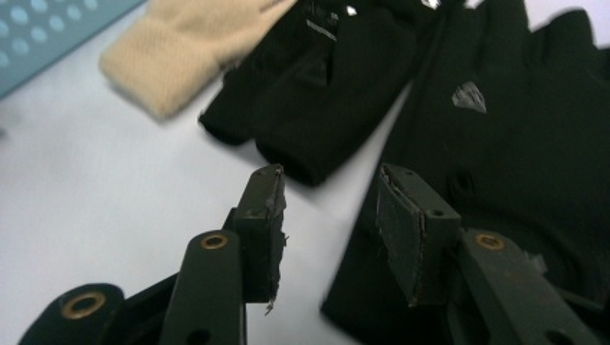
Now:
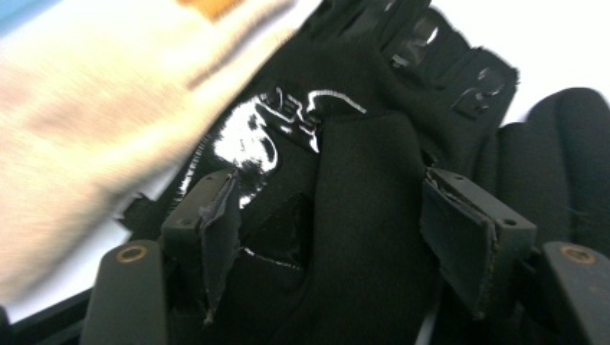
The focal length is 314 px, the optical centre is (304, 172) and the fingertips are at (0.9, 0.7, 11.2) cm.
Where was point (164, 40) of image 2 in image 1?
out of view
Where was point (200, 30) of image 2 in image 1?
out of view
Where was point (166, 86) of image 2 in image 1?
[247, 8]
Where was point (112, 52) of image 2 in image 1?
out of view
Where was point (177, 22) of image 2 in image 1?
out of view
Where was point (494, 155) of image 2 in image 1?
[443, 23]
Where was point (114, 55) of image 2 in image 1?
out of view
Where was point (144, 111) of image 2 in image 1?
[235, 21]
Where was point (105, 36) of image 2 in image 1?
out of view
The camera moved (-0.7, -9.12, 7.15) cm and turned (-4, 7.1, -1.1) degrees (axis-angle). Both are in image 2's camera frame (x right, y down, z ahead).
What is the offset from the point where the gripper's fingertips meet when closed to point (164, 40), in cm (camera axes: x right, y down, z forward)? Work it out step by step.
Same point in image 1: out of view, so can't triangulate
Depth by eye: about 12.9 cm
Right of the camera = (x - centre x) * depth / focal length = (164 - 304) * 12.9 / 314 = -5.8 cm
Down from the camera = (y - centre y) * depth / focal length = (40 - 172) * 12.9 / 314 = -5.4 cm
From the fingertips = (right, down, depth) - fingertips = (-5.8, -5.4, 12.9) - (0.9, 0.7, 11.2) = (-6.7, -6.1, 1.7) cm
Between the fingers? no
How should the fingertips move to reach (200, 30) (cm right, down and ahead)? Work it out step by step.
Same point in image 1: out of view, so can't triangulate
Depth by eye: about 13.6 cm
Right of the camera = (x - centre x) * depth / focal length = (200 - 304) * 13.6 / 314 = -4.5 cm
Down from the camera = (y - centre y) * depth / focal length = (30 - 172) * 13.6 / 314 = -6.2 cm
From the fingertips = (right, down, depth) - fingertips = (-4.5, -6.2, 13.6) - (0.9, 0.7, 11.2) = (-5.4, -6.9, 2.4) cm
Between the fingers? no
